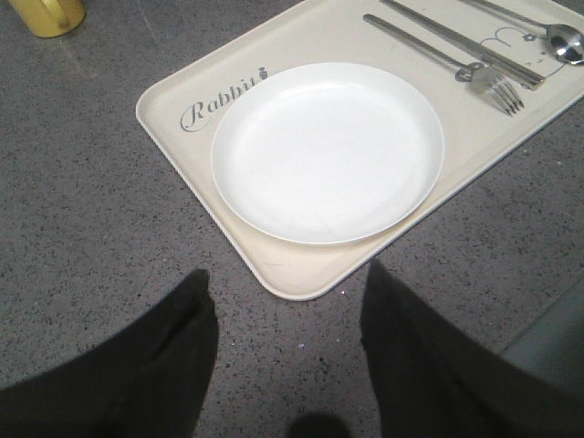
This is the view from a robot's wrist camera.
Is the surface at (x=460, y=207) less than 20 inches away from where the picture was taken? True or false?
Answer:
True.
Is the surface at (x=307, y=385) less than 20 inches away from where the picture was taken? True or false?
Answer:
True.
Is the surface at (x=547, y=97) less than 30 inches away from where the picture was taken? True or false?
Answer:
True.
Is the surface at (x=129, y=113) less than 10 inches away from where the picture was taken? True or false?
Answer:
False.
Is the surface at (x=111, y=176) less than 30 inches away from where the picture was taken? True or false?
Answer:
True.
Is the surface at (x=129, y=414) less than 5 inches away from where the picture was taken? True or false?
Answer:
True.
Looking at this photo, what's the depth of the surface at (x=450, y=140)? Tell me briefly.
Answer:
Depth: 14.2 inches.
